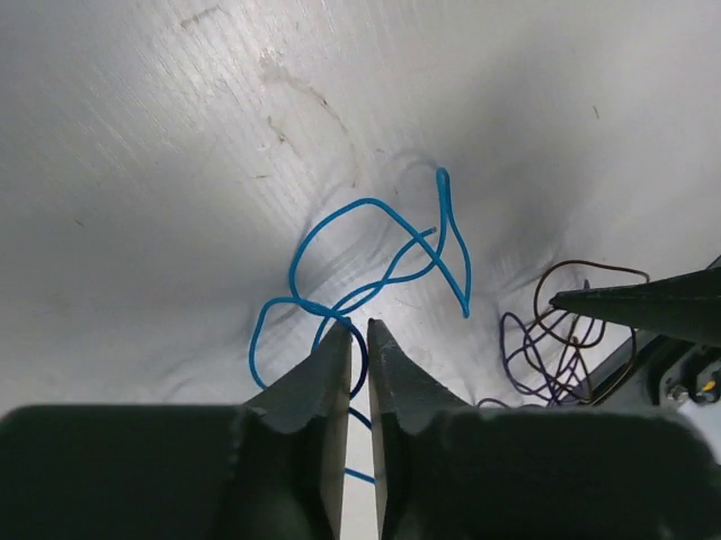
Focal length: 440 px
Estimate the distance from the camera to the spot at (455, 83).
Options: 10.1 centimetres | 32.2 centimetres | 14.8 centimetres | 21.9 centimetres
14.8 centimetres

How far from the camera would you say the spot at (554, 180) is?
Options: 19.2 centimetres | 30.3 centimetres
19.2 centimetres

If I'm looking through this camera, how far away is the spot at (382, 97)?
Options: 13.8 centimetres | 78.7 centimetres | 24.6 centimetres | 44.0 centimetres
13.8 centimetres

